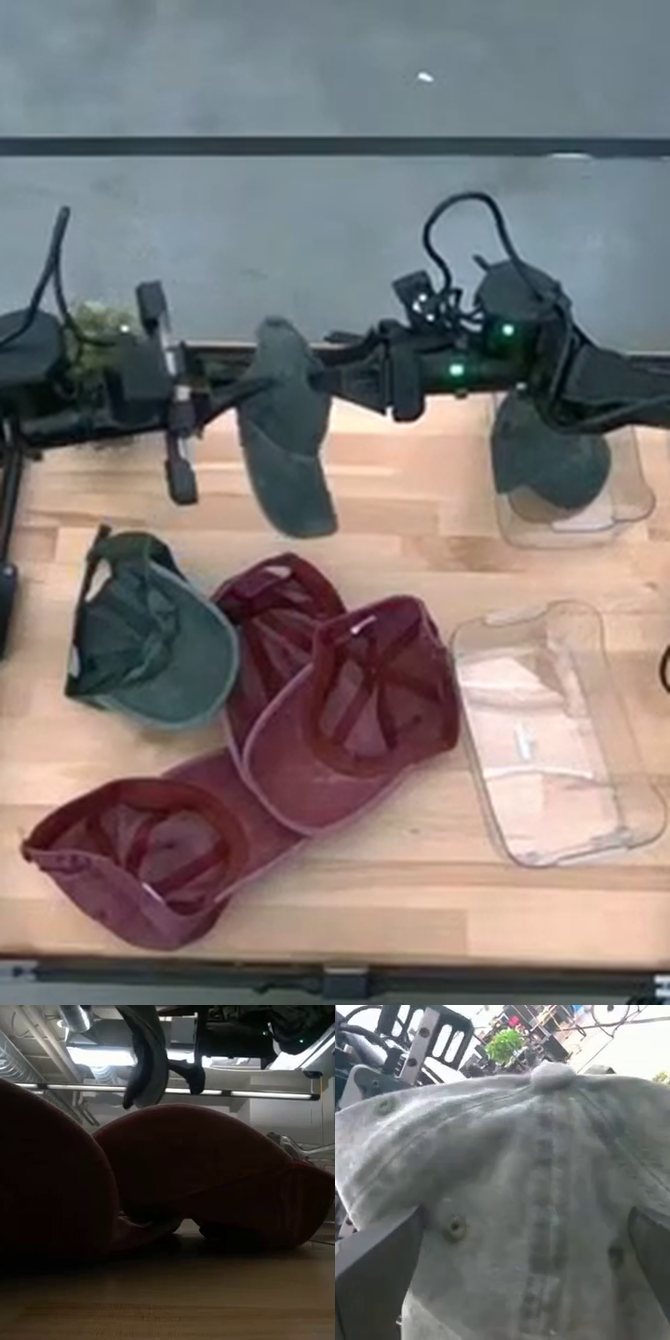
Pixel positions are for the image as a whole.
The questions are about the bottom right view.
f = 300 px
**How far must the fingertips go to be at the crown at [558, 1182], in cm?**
2.0 cm

